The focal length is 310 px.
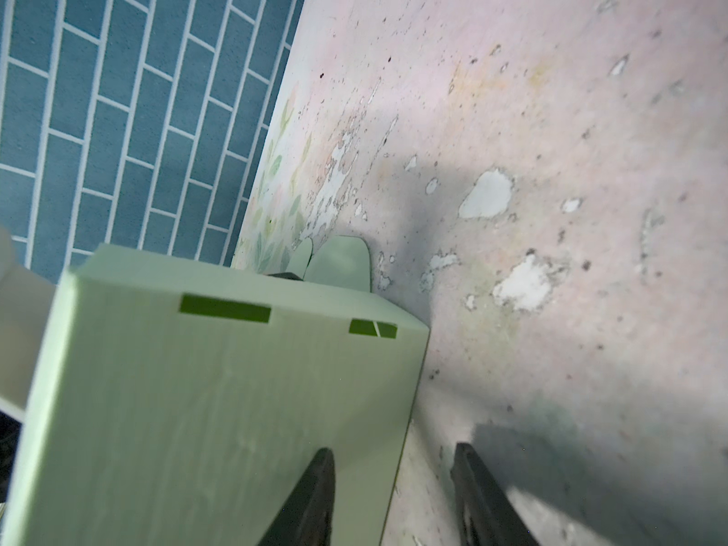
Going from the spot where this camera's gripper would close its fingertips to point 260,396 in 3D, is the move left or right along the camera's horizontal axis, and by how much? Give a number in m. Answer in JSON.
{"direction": "left", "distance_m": 0.036}

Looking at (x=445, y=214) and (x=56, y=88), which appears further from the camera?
(x=56, y=88)

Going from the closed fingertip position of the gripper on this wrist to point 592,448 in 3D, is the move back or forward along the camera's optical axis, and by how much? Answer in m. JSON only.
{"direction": "back", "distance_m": 0.026}

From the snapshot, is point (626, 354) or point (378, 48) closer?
point (626, 354)

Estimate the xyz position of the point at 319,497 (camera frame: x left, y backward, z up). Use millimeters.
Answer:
(10, -74, -51)

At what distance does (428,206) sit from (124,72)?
1.809 ft

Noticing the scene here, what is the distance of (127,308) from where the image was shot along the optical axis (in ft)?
0.235

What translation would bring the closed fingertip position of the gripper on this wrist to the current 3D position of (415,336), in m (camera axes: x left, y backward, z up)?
(-0.013, -0.023, 0.032)

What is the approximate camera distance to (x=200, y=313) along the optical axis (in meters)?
0.079

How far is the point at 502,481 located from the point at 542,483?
0.039 ft

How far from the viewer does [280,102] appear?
0.473 m

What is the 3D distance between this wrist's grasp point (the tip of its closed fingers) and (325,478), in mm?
21

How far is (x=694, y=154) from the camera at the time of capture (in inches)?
2.45

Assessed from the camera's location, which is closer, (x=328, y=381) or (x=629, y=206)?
(x=629, y=206)

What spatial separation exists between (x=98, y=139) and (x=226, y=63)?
0.214 metres

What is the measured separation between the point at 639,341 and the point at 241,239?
531mm

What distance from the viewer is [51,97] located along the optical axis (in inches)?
18.04

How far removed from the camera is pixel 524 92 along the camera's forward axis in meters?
0.105

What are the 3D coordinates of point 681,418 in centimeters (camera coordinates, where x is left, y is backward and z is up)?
(-6.3, -5.5, -2.7)

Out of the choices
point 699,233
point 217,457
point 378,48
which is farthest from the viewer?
point 378,48

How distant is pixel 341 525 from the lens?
106 millimetres

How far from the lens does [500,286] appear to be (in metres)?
0.096

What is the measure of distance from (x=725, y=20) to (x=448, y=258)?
8.6cm

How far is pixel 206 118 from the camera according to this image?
1.746 ft

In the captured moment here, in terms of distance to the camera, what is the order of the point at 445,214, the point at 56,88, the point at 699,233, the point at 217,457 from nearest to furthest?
1. the point at 699,233
2. the point at 217,457
3. the point at 445,214
4. the point at 56,88

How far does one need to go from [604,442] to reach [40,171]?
2.200 ft

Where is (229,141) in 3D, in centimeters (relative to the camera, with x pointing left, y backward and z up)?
(22.5, -55.6, 20.8)
